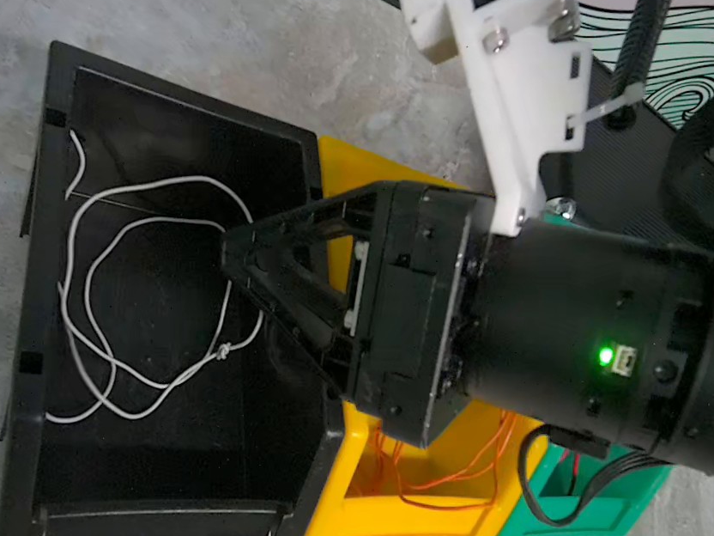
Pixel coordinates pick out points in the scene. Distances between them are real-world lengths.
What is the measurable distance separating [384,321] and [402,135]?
12.88 inches

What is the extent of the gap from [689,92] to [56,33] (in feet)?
2.334

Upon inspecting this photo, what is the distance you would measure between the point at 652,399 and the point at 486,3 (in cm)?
11.0

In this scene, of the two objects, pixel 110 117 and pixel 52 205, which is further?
pixel 110 117

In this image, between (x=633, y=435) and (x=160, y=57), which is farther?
(x=160, y=57)

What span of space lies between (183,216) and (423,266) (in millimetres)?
197

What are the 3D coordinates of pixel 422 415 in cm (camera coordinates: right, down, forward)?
(1.7, 3.8, 15.4)

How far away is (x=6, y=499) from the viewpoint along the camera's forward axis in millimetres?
168

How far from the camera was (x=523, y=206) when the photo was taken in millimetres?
172

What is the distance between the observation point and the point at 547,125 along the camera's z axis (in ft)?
0.601

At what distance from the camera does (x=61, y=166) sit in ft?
0.673

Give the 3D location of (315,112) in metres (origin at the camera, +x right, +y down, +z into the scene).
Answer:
(-0.031, -0.097, 0.420)

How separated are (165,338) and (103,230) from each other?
2.35 inches

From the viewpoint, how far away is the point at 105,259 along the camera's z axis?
10.97 inches

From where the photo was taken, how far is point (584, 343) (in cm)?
15.7

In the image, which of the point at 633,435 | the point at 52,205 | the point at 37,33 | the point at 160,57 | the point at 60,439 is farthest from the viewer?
the point at 160,57

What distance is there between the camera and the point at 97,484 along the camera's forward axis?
0.756 ft

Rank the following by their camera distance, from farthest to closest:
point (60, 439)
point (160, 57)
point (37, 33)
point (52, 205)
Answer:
point (160, 57) > point (37, 33) > point (60, 439) > point (52, 205)

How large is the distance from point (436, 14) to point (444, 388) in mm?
102

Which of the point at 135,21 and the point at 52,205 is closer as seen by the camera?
the point at 52,205

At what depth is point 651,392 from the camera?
0.498ft

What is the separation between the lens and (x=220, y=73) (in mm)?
383

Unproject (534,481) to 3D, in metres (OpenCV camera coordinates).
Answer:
(0.090, 0.104, 0.295)
